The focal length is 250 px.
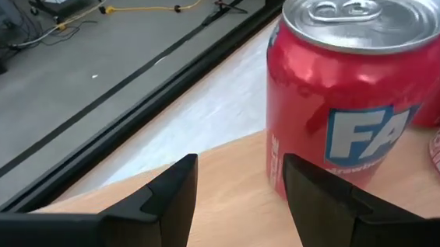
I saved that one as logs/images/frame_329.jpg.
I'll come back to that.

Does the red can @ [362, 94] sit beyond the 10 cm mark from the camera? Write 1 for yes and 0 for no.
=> 0
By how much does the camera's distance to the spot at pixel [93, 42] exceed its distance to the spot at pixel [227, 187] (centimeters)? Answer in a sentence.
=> The spot at pixel [93, 42] is more remote from the camera than the spot at pixel [227, 187] by 204.9 cm.
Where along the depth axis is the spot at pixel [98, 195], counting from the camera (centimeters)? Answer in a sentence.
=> From the viewpoint of this photo, the spot at pixel [98, 195] is 18.6 cm away.
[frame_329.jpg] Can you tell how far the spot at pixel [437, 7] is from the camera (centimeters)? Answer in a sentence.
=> Measured from the camera, the spot at pixel [437, 7] is 8.8 cm away.
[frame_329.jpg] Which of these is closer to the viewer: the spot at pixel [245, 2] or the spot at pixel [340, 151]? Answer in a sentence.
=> Comparing the spot at pixel [245, 2] and the spot at pixel [340, 151], the smaller distance from the camera belongs to the spot at pixel [340, 151].
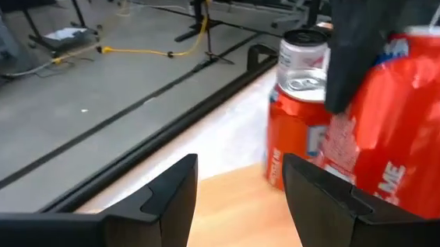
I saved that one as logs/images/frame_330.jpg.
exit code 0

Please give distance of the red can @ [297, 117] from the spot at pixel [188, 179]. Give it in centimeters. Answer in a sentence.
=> The distance of the red can @ [297, 117] from the spot at pixel [188, 179] is about 14.8 cm.
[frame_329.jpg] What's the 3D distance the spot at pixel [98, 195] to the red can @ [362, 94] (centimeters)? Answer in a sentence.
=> The straight-line distance between the spot at pixel [98, 195] and the red can @ [362, 94] is 18.2 cm.
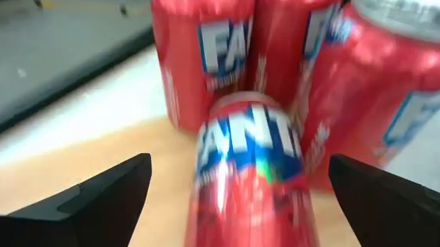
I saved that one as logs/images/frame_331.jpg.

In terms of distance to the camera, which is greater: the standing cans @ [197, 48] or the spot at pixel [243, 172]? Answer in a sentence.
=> Comparing the spot at pixel [243, 172] and the standing cans @ [197, 48], the more distant object is the standing cans @ [197, 48].
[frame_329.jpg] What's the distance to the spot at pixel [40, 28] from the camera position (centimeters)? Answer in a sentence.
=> The z-distance from the camera to the spot at pixel [40, 28] is 247.9 cm.
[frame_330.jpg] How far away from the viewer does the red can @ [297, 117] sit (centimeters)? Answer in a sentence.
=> The photo places the red can @ [297, 117] at a depth of 20.8 cm.
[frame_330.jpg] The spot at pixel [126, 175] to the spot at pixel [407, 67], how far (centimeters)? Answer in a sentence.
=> The actual distance between the spot at pixel [126, 175] and the spot at pixel [407, 67] is close to 34.3 cm.
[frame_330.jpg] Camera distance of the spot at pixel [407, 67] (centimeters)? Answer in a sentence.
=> The estimated depth of the spot at pixel [407, 67] from the camera is 11.0 cm.
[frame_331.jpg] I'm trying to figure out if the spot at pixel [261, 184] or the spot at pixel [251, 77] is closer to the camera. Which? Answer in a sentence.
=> Of the spot at pixel [261, 184] and the spot at pixel [251, 77], the lower depth value goes to the spot at pixel [261, 184].
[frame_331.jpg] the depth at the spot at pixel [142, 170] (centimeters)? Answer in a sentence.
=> The spot at pixel [142, 170] sits 9.5 cm from the camera.
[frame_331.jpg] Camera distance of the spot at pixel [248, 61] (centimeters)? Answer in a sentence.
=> The spot at pixel [248, 61] sits 19.5 cm from the camera.
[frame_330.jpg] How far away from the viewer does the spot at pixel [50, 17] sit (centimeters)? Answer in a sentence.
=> Judging by eye, the spot at pixel [50, 17] is 341.6 cm from the camera.
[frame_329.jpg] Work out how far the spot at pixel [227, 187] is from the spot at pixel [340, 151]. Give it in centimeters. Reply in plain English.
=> Straight-line distance, the spot at pixel [227, 187] to the spot at pixel [340, 151]: 9.1 cm.
